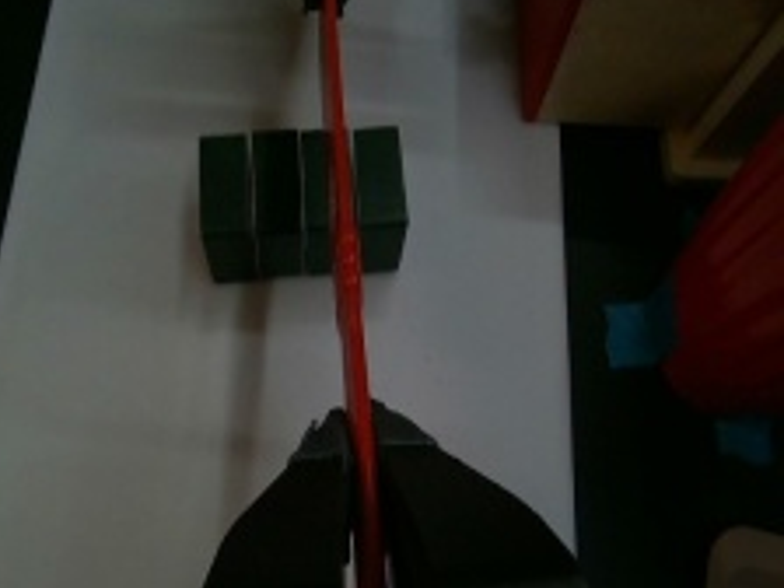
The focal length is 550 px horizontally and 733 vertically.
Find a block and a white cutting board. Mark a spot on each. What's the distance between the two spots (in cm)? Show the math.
Block: pixel (225, 173), depth ≈ 23.9 cm
White cutting board: pixel (127, 407), depth ≈ 25.6 cm
Difference across the image ≈ 9.2 cm
Depth difference = 25.6 − 23.9 = 1.7 cm
Distance = √(difference across the image² + depth difference²) = √(9.2² + 1.7²) = 9.4 cm
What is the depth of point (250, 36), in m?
0.306
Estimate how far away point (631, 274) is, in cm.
29.0
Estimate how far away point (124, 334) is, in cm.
26.4
